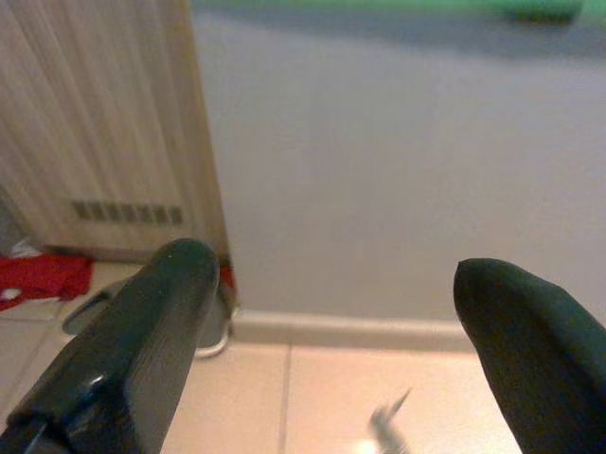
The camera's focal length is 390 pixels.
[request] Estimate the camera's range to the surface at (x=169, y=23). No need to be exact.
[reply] 57 cm
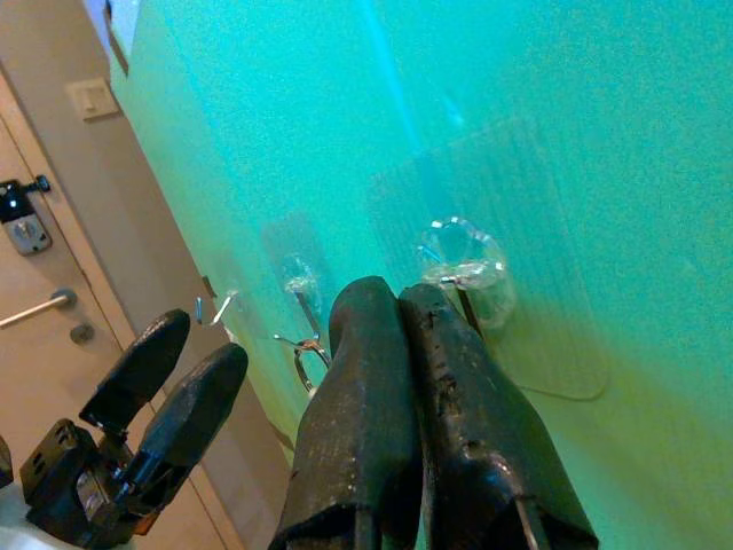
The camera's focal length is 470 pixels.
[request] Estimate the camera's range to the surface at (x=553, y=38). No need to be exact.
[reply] 8 cm
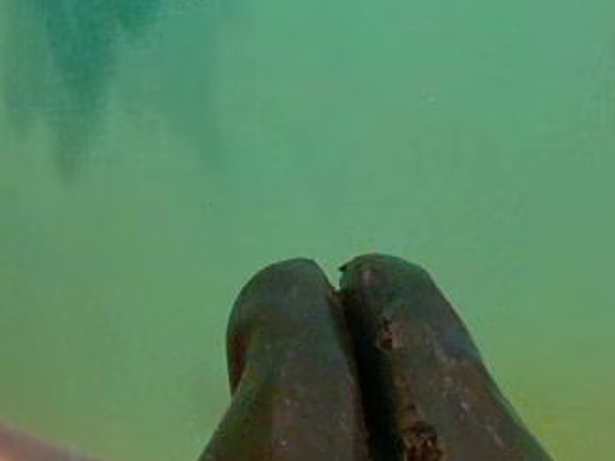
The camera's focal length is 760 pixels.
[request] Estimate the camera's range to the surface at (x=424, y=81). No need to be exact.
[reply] 20 cm
